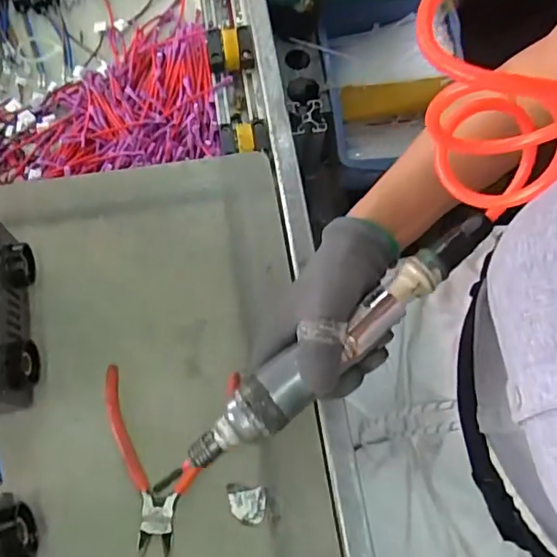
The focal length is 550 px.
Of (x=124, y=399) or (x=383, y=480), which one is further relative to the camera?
(x=383, y=480)

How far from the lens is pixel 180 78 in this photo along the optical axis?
64.4cm

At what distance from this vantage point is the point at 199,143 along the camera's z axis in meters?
0.602

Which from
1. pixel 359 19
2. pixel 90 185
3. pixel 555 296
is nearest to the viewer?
pixel 555 296

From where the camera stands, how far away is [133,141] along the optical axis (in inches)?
23.63

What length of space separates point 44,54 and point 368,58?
0.415 m

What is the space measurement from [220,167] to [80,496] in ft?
1.046

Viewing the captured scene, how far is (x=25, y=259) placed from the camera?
1.521 feet

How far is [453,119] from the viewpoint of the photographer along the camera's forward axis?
1.179 ft

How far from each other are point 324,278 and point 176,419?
0.174 m

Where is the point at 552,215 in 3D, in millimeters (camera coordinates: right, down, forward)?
(141, -33, 293)

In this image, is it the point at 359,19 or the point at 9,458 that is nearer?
the point at 9,458

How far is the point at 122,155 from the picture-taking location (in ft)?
1.938

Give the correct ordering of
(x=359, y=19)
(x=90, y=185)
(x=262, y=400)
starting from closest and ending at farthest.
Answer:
(x=262, y=400) → (x=90, y=185) → (x=359, y=19)

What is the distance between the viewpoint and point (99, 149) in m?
0.603

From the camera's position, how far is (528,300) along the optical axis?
0.970 ft

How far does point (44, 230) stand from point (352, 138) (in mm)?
383

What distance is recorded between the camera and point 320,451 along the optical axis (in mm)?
450

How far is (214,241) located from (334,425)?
198 mm

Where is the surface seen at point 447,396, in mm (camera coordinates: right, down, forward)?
(147, 102, 505)

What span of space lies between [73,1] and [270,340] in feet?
1.937

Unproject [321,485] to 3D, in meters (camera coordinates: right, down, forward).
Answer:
(0.032, 0.160, 0.447)

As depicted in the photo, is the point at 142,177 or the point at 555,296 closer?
the point at 555,296
